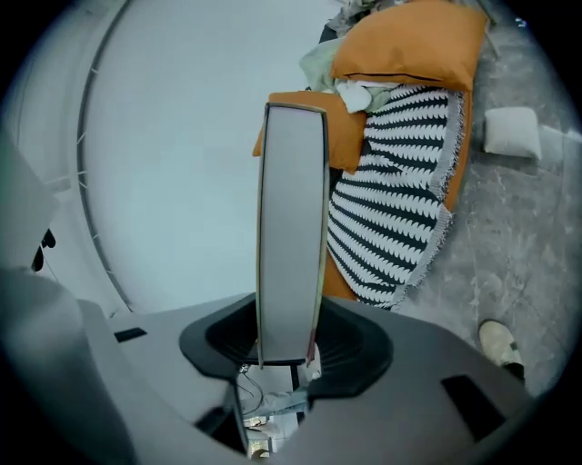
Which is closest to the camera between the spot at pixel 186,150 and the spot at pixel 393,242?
The spot at pixel 393,242

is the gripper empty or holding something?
it's holding a long, pale box-like object between its fingers.

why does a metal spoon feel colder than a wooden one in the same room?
metal conducts heat away from your hand faster than wood does.

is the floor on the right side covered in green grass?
no, it's a grey, hard-looking floor.

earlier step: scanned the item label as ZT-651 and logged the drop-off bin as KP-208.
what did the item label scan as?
ZT-651

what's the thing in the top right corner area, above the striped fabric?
it's an orange cushion.

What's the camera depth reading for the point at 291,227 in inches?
2.9 in

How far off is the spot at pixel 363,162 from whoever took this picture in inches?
18.9 in

